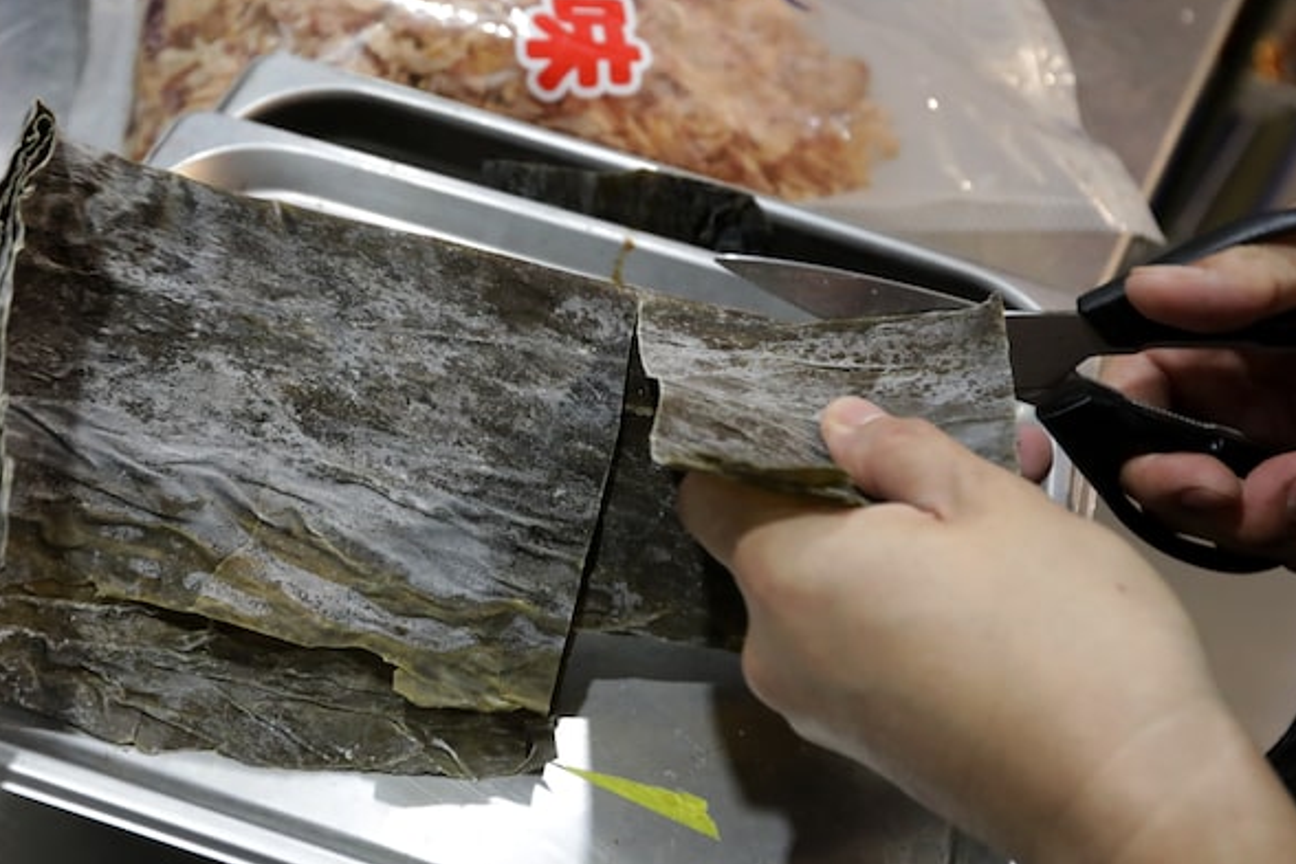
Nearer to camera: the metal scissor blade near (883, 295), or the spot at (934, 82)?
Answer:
The metal scissor blade near (883, 295).
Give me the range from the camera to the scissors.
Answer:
54.1 cm.
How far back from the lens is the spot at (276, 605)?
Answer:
50.2 cm.
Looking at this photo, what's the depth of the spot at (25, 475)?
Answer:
48.8 cm.
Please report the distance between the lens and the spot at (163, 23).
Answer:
67.0 cm.
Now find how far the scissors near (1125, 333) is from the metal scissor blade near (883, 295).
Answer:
6.1 cm.
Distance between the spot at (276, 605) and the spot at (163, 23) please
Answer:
22.8 cm.
